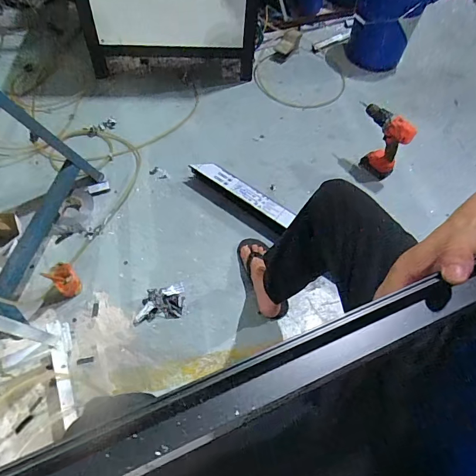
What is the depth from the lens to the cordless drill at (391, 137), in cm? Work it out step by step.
Edges: (401, 115), (365, 170)
True span parallel to the image plane ≈ 23.4 cm
Span in the image = √((401 − 365)² + (170 − 115)²) = 66 px
Focal length ≈ 380 px
Distance = focal length × true span / span in the image = 380 × 23.4 / 66 = 134.7 cm
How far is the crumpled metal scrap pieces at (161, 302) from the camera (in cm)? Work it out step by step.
Edges: (134, 317), (183, 308)
True span parallel to the image plane ≈ 14.2 cm
Span in the image = √((183 − 134)² + (317 − 308)²) = 50 px
Distance = focal length × true span / span in the image = 380 × 14.2 / 50 = 107.9 cm
